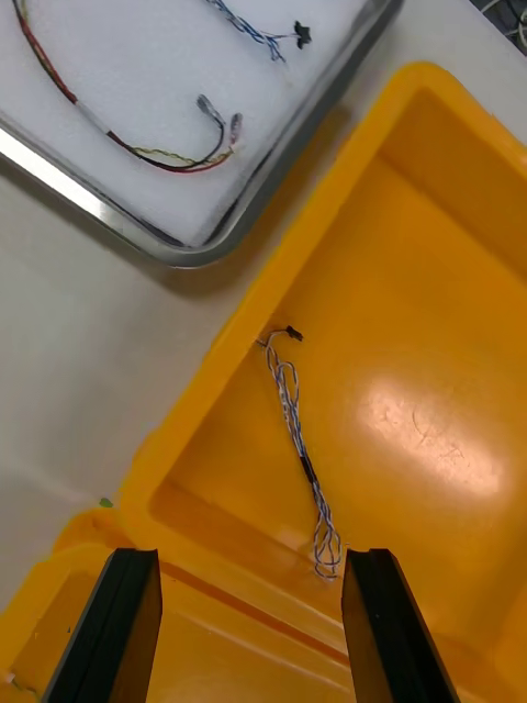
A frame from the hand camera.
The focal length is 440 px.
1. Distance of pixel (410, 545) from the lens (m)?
0.314
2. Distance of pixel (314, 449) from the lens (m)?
0.296
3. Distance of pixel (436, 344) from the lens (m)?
0.316
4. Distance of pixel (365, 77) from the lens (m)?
0.303
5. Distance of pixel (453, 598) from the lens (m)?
0.324
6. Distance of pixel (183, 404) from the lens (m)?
0.213
